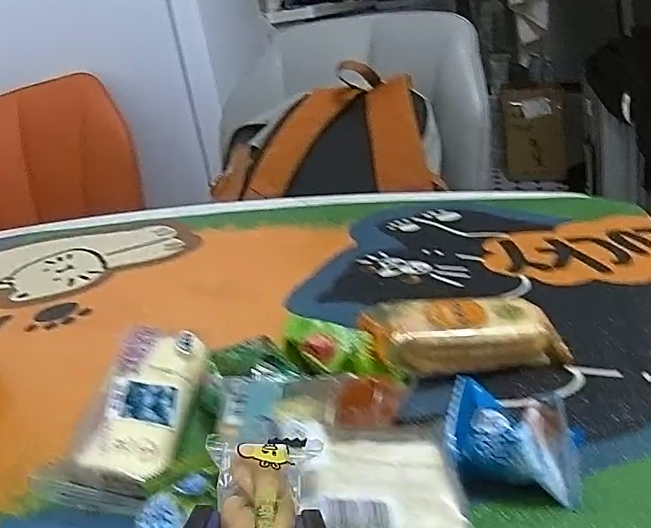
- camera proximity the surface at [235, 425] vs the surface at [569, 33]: surface at [235, 425]
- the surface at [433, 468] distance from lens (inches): 8.8
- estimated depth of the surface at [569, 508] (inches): 9.2
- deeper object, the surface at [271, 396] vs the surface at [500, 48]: surface at [500, 48]
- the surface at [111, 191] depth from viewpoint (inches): 47.2
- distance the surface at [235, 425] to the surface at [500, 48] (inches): 124.9
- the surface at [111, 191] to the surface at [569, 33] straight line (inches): 104.3
